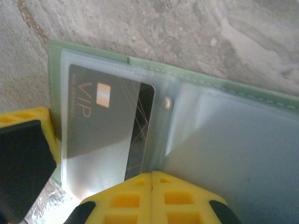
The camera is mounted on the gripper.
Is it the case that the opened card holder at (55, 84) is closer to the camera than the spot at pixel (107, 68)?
no
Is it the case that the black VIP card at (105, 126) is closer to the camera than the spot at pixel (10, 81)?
yes
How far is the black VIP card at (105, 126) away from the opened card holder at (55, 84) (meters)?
0.050
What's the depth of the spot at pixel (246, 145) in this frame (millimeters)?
71
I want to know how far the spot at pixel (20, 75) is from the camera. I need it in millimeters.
144
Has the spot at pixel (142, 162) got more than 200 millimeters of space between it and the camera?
no
